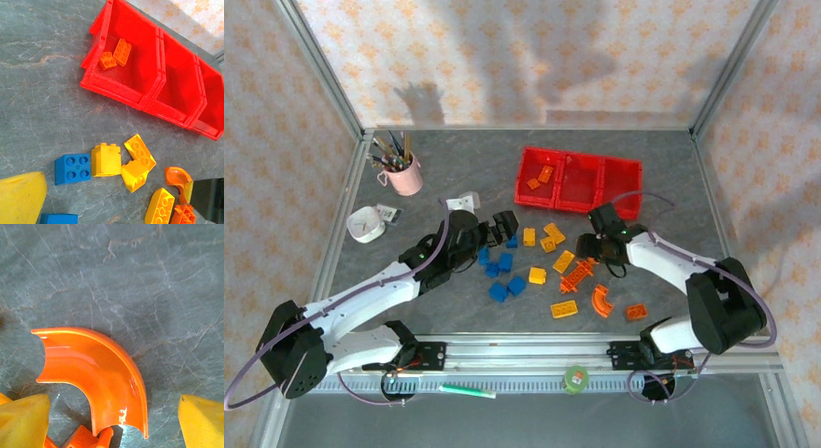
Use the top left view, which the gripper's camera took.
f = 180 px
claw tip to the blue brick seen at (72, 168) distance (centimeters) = 14.0
